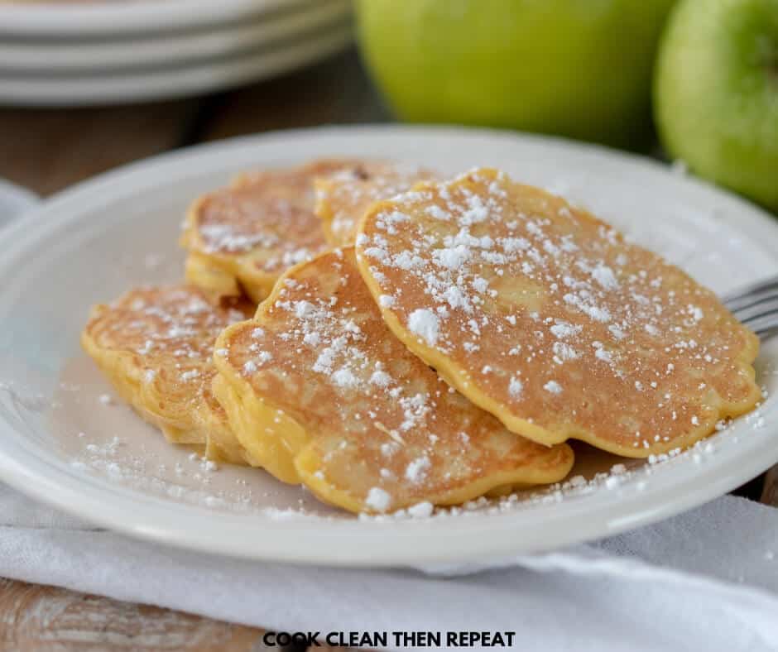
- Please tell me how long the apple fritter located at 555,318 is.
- about 0.105 m
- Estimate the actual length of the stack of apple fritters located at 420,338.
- about 0.161 m
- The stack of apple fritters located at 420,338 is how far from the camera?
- about 0.376 m
